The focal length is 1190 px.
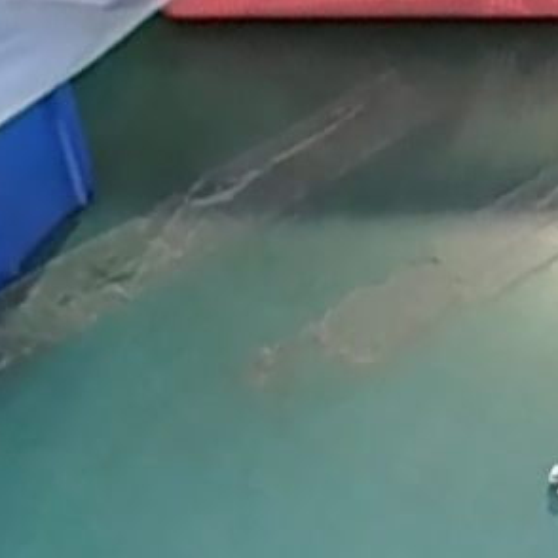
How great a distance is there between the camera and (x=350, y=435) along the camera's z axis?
0.384 m

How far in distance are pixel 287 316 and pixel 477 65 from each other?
182mm

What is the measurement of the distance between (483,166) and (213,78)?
13.9 cm

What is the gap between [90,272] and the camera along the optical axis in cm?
46.3

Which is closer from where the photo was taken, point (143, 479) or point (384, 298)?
point (143, 479)

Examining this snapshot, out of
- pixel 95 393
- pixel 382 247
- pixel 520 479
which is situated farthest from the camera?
pixel 382 247

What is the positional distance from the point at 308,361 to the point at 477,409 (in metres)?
0.063

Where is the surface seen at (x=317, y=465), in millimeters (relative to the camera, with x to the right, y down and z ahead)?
(12, 59, 376)

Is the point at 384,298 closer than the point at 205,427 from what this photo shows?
No

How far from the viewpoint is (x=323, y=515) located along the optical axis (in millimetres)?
361

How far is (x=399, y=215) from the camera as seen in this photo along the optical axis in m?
0.463

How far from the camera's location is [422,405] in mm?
391

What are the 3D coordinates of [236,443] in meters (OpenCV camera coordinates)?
(-0.014, 0.053, 0.387)

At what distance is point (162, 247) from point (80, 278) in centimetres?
3.3

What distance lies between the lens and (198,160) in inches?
20.01

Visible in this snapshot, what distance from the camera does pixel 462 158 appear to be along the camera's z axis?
1.598 ft

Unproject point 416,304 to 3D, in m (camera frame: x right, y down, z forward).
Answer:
(0.050, 0.009, 0.429)

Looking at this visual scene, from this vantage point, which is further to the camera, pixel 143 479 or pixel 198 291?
pixel 198 291

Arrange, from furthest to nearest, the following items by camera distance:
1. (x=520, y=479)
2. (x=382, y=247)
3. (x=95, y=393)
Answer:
(x=382, y=247), (x=95, y=393), (x=520, y=479)

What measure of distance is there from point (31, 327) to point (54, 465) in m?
0.074

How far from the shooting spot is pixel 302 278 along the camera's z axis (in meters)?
0.445

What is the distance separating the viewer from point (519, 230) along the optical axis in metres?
0.444

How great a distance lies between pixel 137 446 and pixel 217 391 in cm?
3.4
